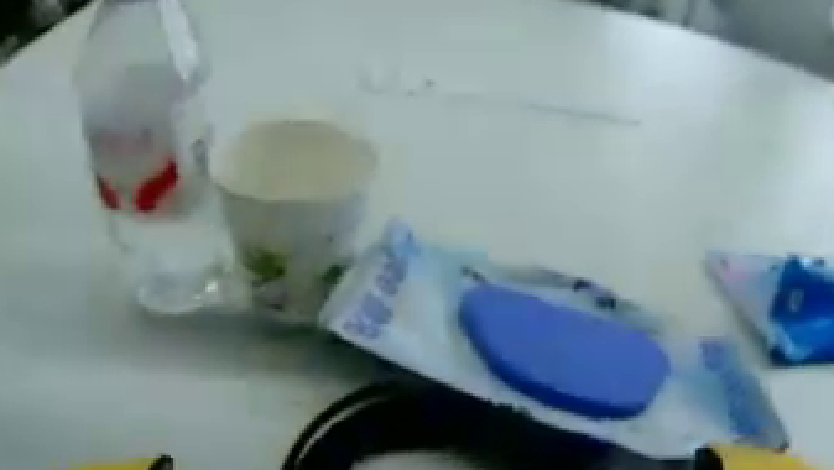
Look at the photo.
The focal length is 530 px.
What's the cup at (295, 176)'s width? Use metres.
0.058 meters
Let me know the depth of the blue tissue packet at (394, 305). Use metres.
0.227 meters
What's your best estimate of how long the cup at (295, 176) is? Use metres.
0.090 meters
